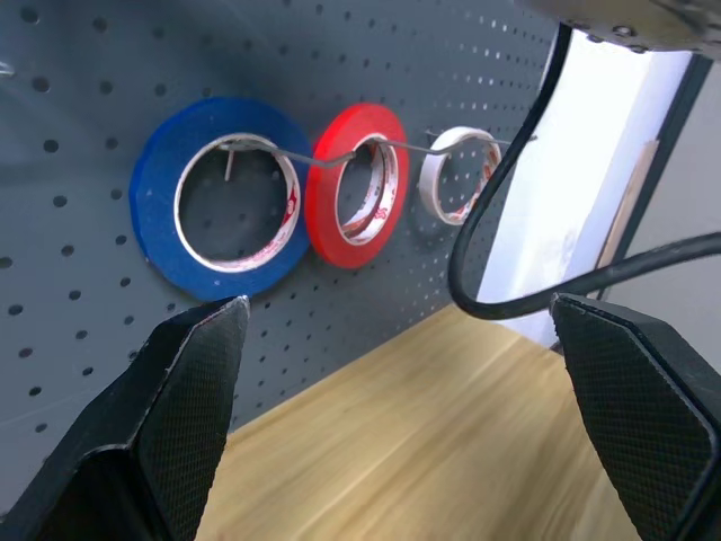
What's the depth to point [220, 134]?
222 millimetres or so.

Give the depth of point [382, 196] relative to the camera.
346 millimetres from the camera.

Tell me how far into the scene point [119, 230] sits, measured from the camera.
Looks like 218 millimetres.

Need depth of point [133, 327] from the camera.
About 246 millimetres.

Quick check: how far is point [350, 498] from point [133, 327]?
About 192 millimetres.

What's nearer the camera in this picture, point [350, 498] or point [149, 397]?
It's point [149, 397].

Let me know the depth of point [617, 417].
Point [617, 417] sits about 77 millimetres away.

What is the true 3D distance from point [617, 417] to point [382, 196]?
About 283 millimetres, straight-line.

